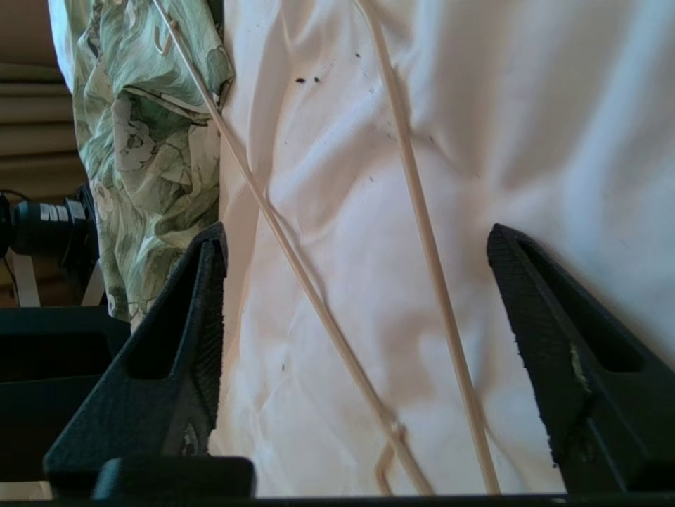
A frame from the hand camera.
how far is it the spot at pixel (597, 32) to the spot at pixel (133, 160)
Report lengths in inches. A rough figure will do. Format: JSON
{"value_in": 9}
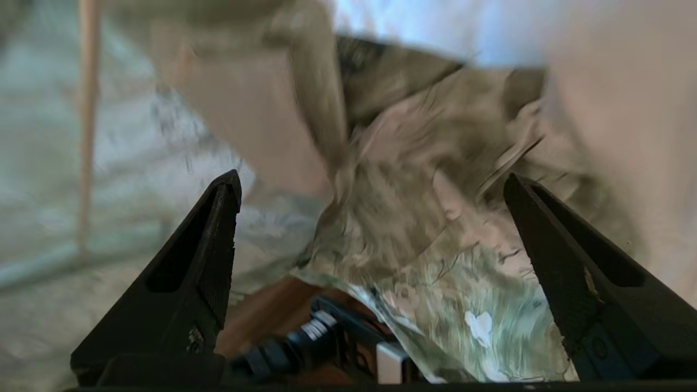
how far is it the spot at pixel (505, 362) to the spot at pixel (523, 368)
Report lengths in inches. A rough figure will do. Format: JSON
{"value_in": 1}
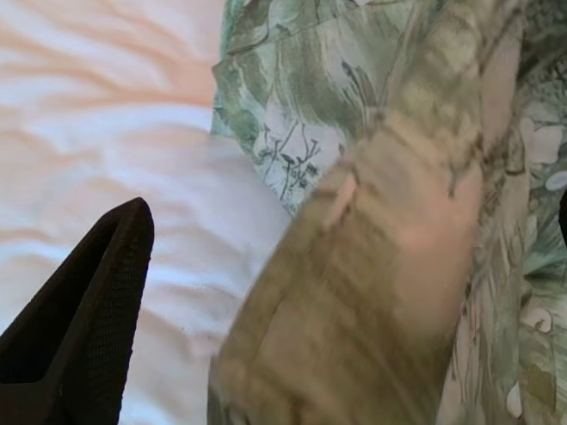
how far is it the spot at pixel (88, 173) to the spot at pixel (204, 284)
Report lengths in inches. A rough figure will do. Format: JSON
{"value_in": 4}
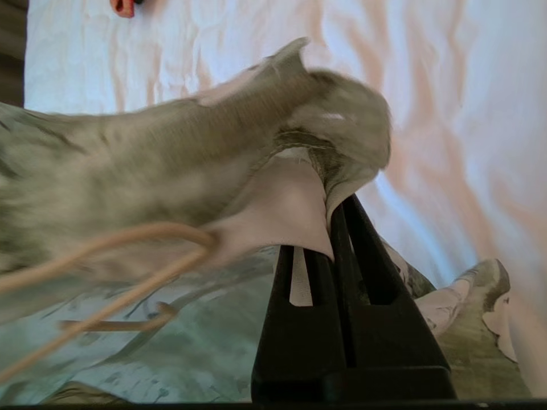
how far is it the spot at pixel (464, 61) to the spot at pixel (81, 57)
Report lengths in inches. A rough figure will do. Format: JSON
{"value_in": 24}
